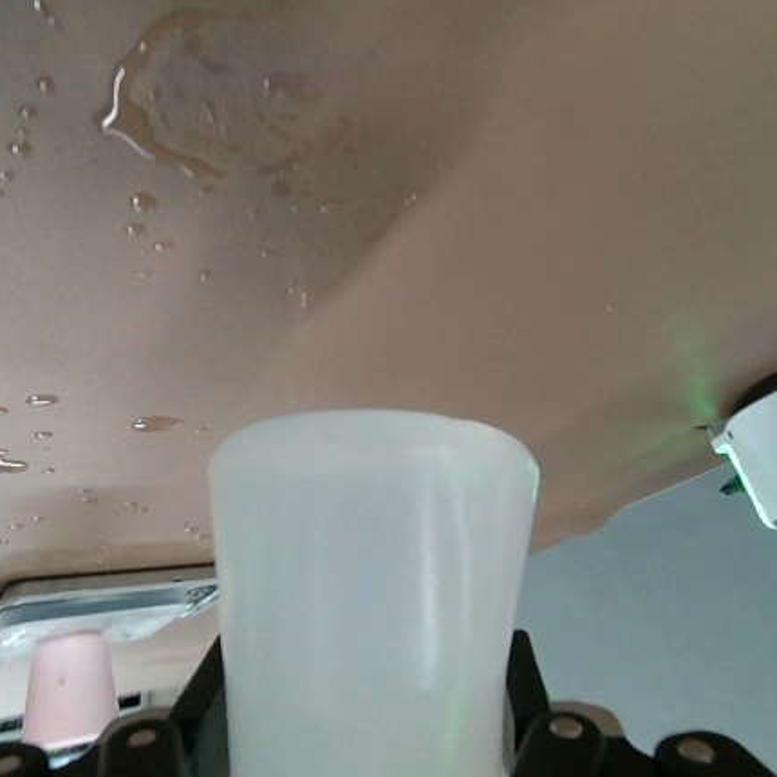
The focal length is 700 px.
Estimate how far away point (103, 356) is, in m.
0.285
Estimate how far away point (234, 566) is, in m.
0.132
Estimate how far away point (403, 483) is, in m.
0.123
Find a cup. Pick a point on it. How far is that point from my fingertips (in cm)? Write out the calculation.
Where the fingertips would meet: pixel (374, 658), depth ≈ 16.4 cm
Cup: pixel (373, 528), depth ≈ 12.3 cm
Ahead = object depth − fingertip depth = 12.3 − 16.4 = -4.1 cm
Right of the fingertips ≈ 0.3 cm
Down from the fingertips ≈ -3.8 cm
Straight-line distance = √(ahead² + right² + down²) = √((-4.1)² + 0.3² + (-3.8)²) = 5.6 cm
